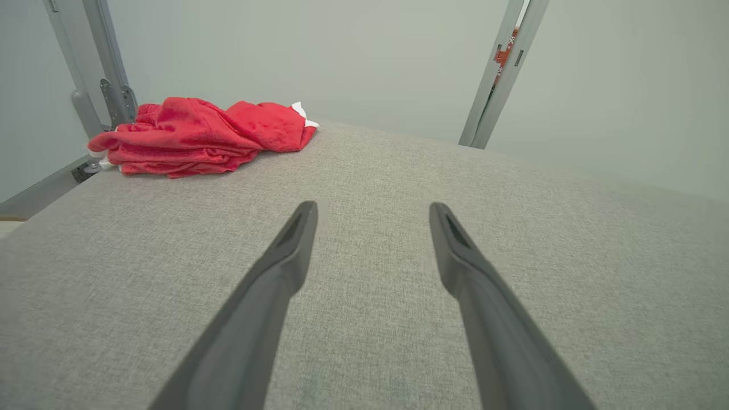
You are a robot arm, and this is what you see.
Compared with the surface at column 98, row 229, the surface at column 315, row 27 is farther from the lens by 43 centimetres.
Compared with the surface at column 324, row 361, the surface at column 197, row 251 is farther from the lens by 5 centimetres.
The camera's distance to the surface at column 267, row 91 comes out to 75 centimetres.
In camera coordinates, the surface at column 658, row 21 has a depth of 55 centimetres.
